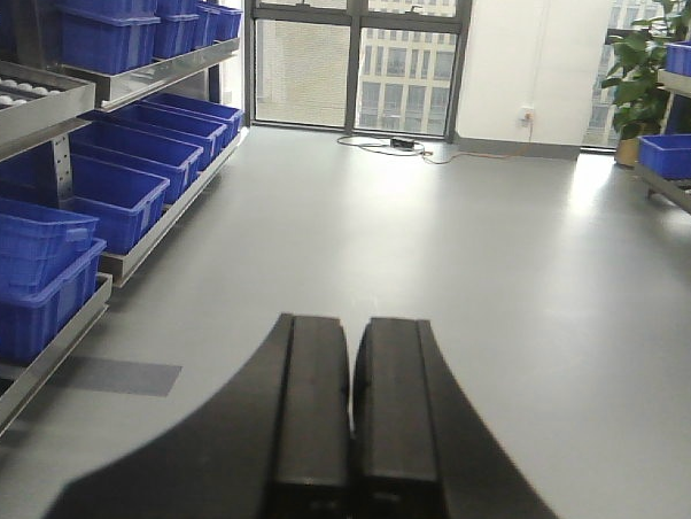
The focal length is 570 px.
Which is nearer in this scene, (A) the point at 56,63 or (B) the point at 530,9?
(A) the point at 56,63

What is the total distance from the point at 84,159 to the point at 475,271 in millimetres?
1901

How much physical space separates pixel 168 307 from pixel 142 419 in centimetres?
52.3

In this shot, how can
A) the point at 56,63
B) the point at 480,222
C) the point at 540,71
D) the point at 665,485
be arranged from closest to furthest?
1. the point at 665,485
2. the point at 56,63
3. the point at 480,222
4. the point at 540,71

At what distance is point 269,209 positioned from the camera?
288.5cm

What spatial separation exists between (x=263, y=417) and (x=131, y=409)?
5.317ft

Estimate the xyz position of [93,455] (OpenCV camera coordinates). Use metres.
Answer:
(-0.638, 0.495, 1.463)

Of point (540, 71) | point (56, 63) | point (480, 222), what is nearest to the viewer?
point (56, 63)

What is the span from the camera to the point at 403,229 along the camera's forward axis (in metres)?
2.556

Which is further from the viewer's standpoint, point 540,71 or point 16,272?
point 540,71

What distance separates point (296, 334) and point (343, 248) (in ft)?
7.602

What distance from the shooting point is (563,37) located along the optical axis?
159.01 inches

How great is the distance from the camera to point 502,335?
5.771 feet

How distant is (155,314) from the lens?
1.914 m

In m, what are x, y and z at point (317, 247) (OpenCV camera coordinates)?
(-0.124, -0.053, 2.483)

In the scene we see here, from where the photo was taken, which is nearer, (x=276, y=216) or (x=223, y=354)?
(x=223, y=354)

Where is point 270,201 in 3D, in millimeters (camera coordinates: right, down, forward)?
(-399, -308, 2986)

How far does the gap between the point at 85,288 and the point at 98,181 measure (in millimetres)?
1347

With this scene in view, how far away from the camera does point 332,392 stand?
10.0cm

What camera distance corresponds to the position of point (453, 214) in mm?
2724

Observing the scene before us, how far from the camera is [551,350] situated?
169.9 centimetres

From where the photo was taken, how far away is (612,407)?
151.7 cm

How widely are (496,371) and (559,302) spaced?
0.466 meters
